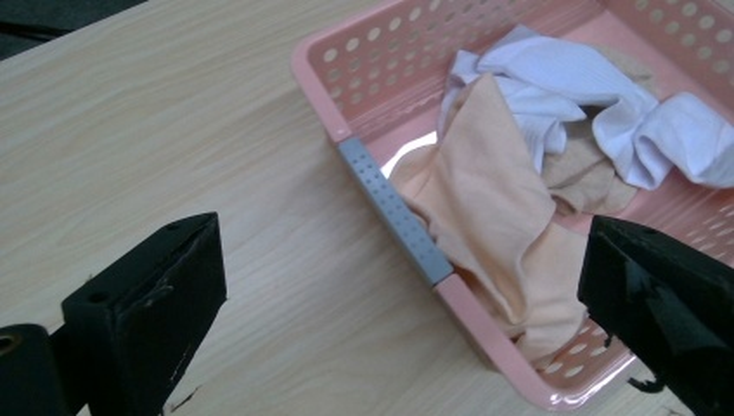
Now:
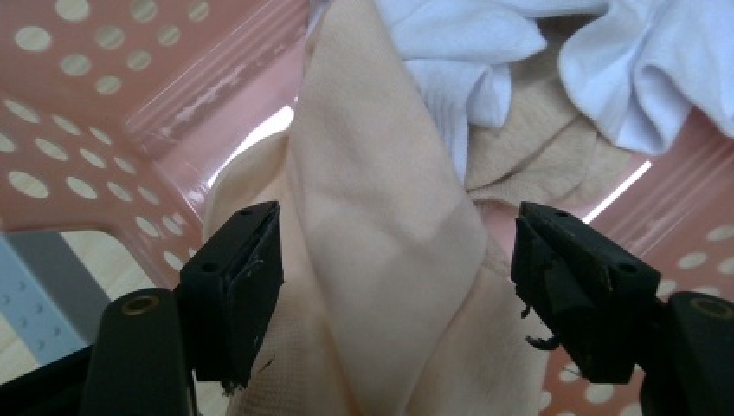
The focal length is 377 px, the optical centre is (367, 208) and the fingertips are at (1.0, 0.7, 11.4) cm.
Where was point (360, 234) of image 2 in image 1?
[485, 191]
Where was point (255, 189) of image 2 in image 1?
[413, 174]
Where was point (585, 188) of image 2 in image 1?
[608, 202]
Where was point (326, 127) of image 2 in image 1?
[467, 138]
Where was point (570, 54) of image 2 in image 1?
[598, 124]
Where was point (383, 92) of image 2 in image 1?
[502, 123]
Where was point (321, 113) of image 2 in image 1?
[465, 131]
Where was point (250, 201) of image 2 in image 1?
[409, 180]
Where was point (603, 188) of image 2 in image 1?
[620, 205]
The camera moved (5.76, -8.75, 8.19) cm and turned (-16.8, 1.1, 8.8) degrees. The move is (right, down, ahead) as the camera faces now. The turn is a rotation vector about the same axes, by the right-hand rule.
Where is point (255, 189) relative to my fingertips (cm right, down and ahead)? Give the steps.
Match in image 1: (413, 174)
Lens distortion: small
Without the rotation = (413, 174) rotated by (16.8, -1.1, -8.8) degrees = (394, 50)
Shift in x = 394 - 255 = 139 px
Pixels from centre = 394 - 367 = 27 px
Depth = (focal length * move right - pixels from centre * move ahead) / shift = (377 * 5.76 - 27 * 8.19) / 139 = (2171.52 - 221.13) / 139 = 1950.39 / 139 = 14.0 cm
Right of the camera = (x - centre x) * depth / focal length = (255 - 367) * 14.0 / 377 = -4.2 cm
Down from the camera = (y - centre y) * depth / focal length = (189 - 208) * 14.0 / 377 = -0.7 cm
Offset = (right, down, depth) - fingertips = (-4.2, -0.7, 14.0) - (1.0, 0.7, 11.4) = (-5.2, -1.4, 2.6) cm
Would the fingertips close on that exact spot? no
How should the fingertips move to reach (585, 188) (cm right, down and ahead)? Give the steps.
Match in image 1: (608, 202)
Lens distortion: small
Without the rotation = (608, 202) rotated by (16.8, -1.1, -8.8) degrees = (600, 49)
Shift in y = 49 - 188 = -139 px
Pixels from centre = 49 - 208 = -159 px
Depth = (focal length * move down - pixels from centre * move ahead) / shift = (377 * (-8.75) - (-159) * 8.19) / (-139) = (-3298.75 - (-1302.21)) / (-139) = -1996.54 / (-139) = 14.4 cm
Right of the camera = (x - centre x) * depth / focal length = (585 - 367) * 14.4 / 377 = 8.3 cm
Down from the camera = (y - centre y) * depth / focal length = (188 - 208) * 14.4 / 377 = -0.8 cm
Offset = (right, down, depth) - fingertips = (8.3, -0.8, 14.4) - (1.0, 0.7, 11.4) = (7.3, -1.5, 3.0) cm
Would the fingertips close on that exact spot? no
